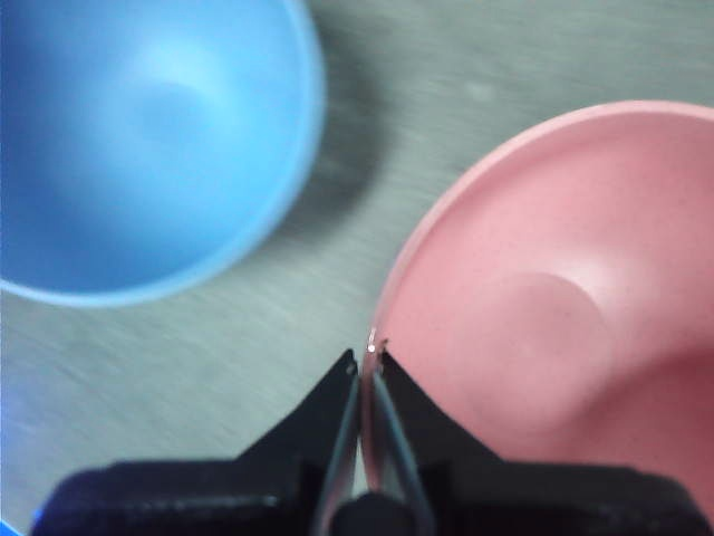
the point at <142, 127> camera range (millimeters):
237
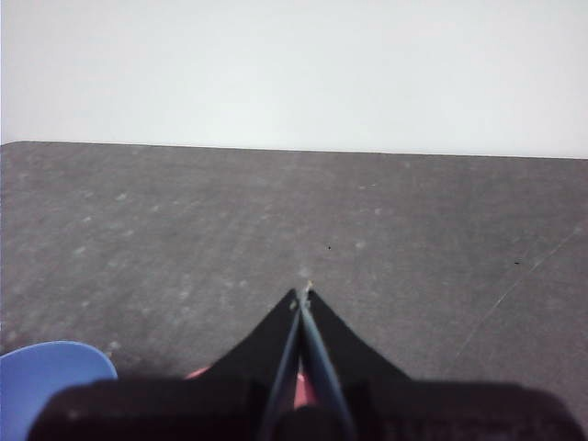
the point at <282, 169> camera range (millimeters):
739
